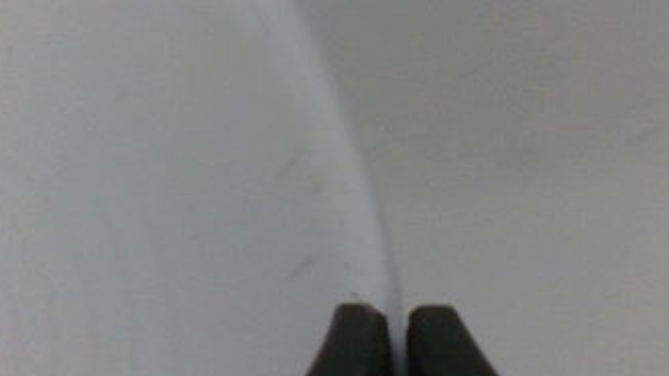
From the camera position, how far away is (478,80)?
225mm

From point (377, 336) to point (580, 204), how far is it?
0.411 feet

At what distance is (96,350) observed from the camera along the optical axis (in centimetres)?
14.8

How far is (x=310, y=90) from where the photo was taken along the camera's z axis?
0.233 metres

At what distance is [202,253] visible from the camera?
14.4cm

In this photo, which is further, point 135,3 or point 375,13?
point 375,13

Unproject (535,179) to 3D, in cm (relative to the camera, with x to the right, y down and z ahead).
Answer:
(4.9, -0.2, 22.4)

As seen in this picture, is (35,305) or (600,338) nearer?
(35,305)

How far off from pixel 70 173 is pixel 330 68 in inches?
3.95

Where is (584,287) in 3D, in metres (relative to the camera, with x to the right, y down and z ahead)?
(0.059, 0.024, 0.220)

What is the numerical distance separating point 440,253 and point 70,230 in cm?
10.6

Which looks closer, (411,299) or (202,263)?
(202,263)

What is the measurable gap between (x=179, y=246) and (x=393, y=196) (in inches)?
3.70

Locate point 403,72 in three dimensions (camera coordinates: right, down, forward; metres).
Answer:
(0.017, -0.029, 0.229)

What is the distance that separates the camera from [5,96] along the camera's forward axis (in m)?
0.151

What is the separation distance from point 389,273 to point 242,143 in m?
0.091

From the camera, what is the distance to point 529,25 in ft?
0.736

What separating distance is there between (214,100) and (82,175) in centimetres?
2.5

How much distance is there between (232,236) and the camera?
14.4cm

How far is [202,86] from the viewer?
0.145 m

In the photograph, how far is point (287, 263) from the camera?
0.143 metres
